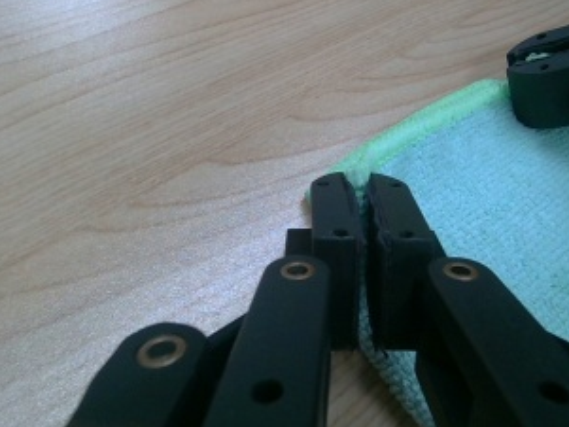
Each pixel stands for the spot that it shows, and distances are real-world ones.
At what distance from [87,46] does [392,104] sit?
0.323ft

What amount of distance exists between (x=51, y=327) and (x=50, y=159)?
0.045m

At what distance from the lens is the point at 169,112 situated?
0.414 ft

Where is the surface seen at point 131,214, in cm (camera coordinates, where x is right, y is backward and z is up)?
(-3.9, -11.1, 0.0)

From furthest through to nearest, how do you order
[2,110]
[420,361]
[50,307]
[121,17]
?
[121,17] → [2,110] → [50,307] → [420,361]

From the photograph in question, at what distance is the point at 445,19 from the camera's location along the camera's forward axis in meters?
0.164

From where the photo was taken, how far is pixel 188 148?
0.398ft

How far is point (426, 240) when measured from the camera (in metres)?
0.077

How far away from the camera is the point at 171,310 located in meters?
0.101

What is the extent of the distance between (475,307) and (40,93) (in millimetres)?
126

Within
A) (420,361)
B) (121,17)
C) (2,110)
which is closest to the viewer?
(420,361)

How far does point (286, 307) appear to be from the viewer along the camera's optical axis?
6.6cm

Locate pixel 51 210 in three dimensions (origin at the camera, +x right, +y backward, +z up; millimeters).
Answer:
(-57, -109, 1)

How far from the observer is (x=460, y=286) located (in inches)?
2.61

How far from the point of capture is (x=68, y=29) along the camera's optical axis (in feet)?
0.443

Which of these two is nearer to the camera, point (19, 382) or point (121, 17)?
point (19, 382)

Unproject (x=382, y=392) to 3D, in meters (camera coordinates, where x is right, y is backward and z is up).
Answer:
(0.023, -0.093, -0.042)

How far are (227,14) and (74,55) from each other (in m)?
0.051

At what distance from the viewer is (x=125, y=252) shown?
0.349 ft

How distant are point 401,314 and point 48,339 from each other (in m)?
0.077

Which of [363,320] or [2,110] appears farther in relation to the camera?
[2,110]

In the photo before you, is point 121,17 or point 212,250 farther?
point 121,17
